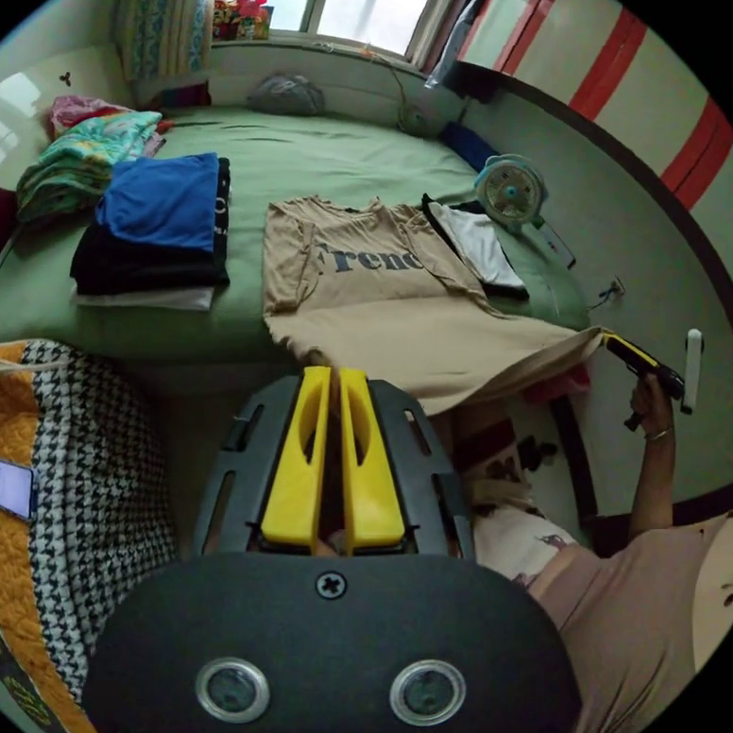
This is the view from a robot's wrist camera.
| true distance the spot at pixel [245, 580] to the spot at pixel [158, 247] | 53.1cm |
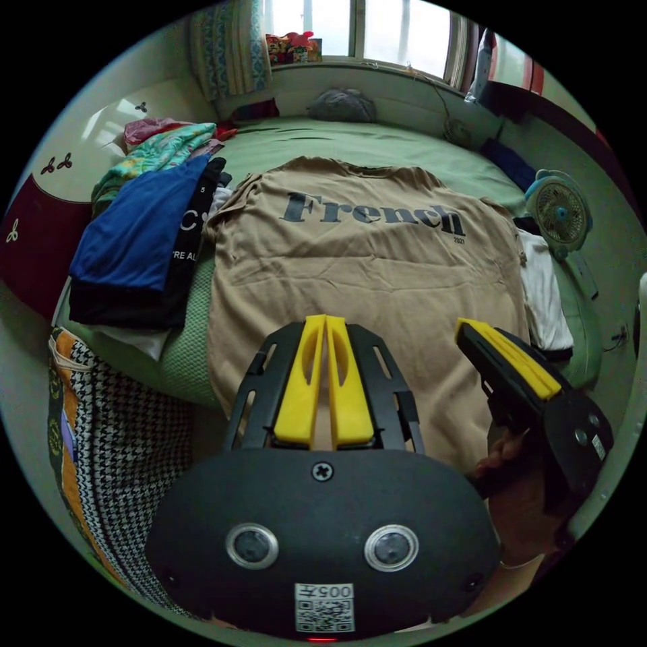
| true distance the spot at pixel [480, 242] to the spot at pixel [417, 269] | 19.1cm |
